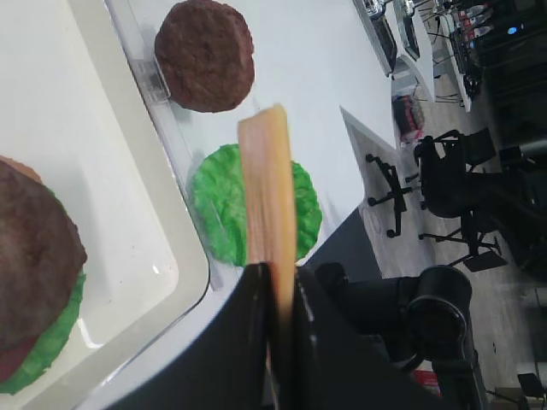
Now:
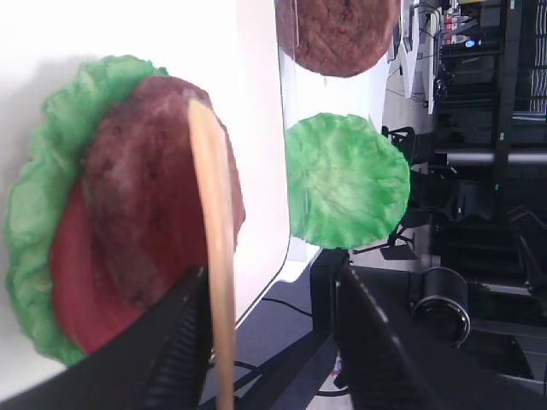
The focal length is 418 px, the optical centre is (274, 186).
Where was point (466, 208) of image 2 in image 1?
[539, 198]
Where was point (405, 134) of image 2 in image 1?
[454, 138]
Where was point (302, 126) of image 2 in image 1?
[210, 162]
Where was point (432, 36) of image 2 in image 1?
[447, 36]
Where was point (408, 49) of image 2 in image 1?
[416, 57]
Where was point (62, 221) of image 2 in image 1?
out of view
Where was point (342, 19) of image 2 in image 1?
[207, 60]
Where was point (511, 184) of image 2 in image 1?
out of view
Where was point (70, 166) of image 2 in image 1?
out of view
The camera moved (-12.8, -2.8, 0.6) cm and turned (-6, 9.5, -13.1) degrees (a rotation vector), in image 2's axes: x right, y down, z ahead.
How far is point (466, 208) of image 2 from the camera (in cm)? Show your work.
Match in image 1: (539, 198)
Lens distortion: small
Corrected for the turn = (539, 198) rotated by (6, -9.5, 13.1) degrees = (446, 202)
Disparity in x = 446 - 466 = -20 px
Pixels from centre = 446 - 274 = 172 px
Depth = (focal length * move right - pixels from centre * move ahead) / disparity = (418 * (-12.8) - 172 * 0.6) / (-20) = (-5350.4 - 103.2) / (-20) = -5453.6 / (-20) = 272.7 cm
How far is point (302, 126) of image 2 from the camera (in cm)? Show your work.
Match in image 1: (210, 162)
Lens distortion: small
Corrected for the turn = (210, 162) rotated by (6, -9.5, 13.1) degrees = (148, 93)
Disparity in x = 148 - 302 = -154 px
Pixels from centre = 148 - 274 = -126 px
Depth = (focal length * move right - pixels from centre * move ahead) / disparity = (418 * (-12.8) - (-126) * 0.6) / (-154) = (-5350.4 - (-75.6)) / (-154) = -5274.8 / (-154) = 34.3 cm
